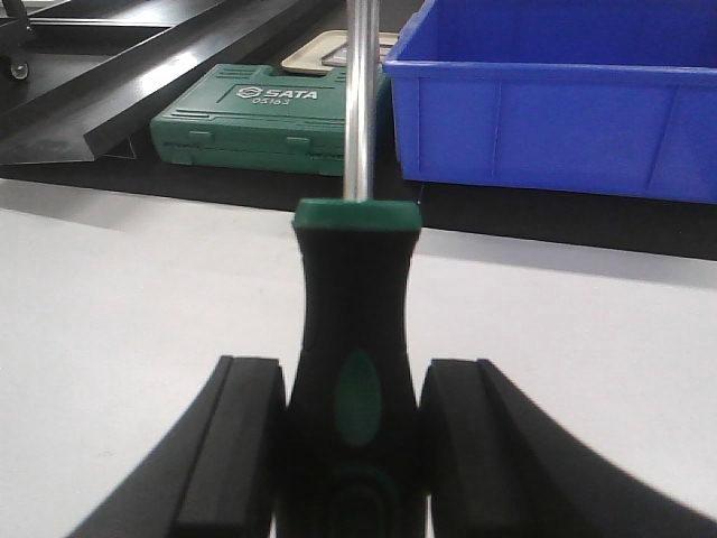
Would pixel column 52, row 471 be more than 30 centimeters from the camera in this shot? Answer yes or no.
Yes

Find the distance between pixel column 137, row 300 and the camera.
68.1 centimeters

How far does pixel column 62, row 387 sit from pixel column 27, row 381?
4.2 centimeters

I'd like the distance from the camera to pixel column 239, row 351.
59.7 centimeters

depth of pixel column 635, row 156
67.3 centimeters

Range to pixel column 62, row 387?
57.7 centimeters

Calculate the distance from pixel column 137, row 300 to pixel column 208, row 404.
63.7 centimeters

